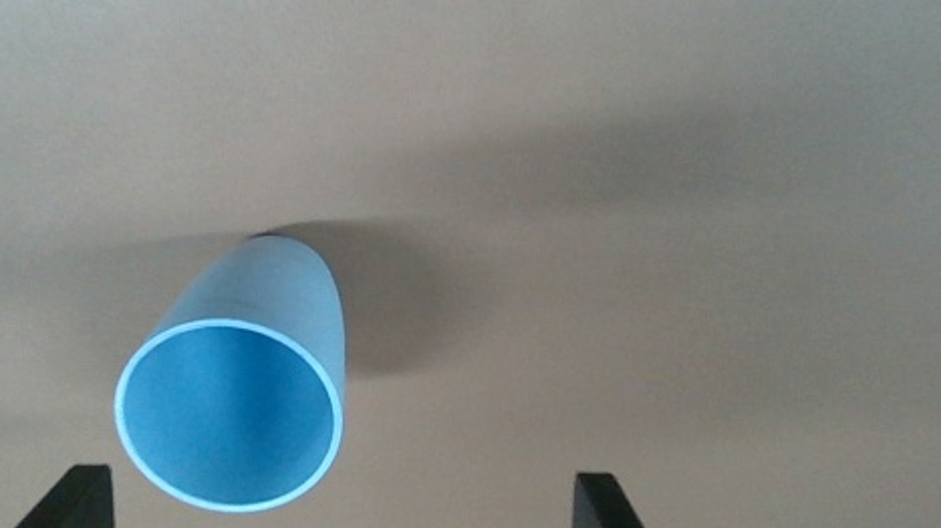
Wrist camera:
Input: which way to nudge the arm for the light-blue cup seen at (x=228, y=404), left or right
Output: left
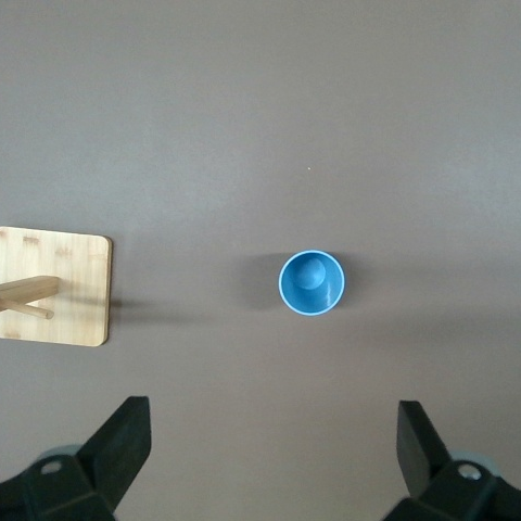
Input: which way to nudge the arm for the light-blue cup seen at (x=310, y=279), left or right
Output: right
